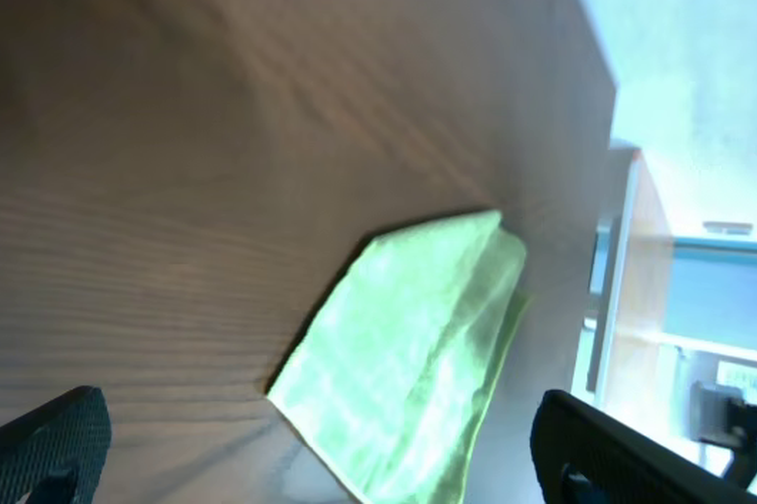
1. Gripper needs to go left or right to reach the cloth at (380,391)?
right
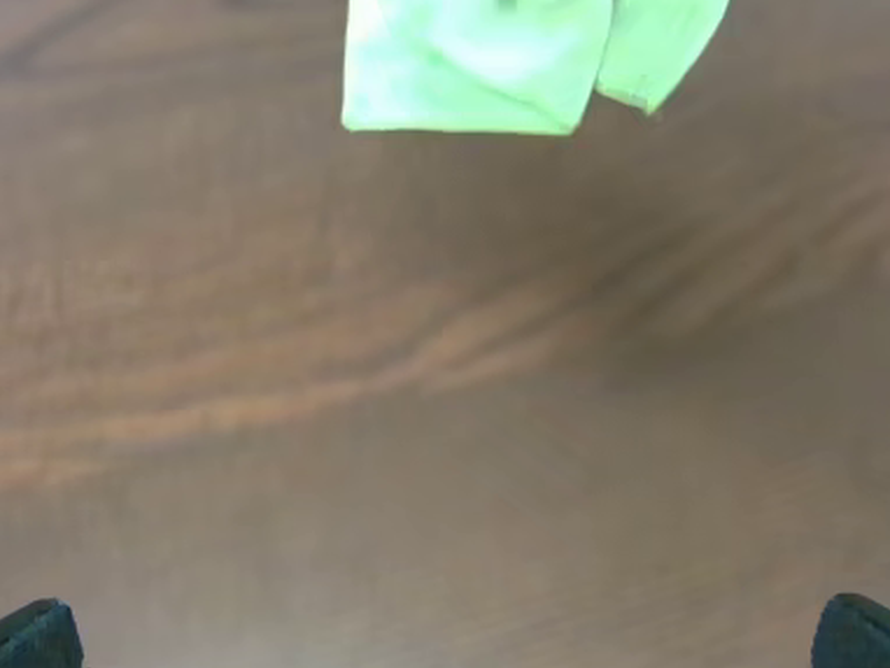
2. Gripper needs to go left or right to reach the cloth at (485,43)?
right
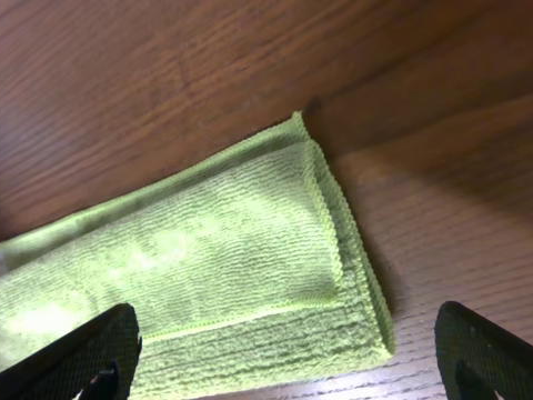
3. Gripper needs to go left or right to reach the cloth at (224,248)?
left
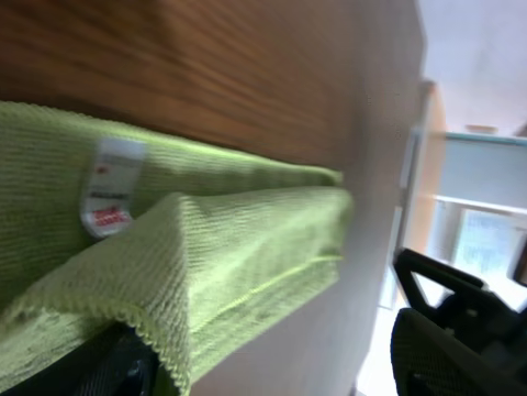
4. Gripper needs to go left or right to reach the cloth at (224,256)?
left
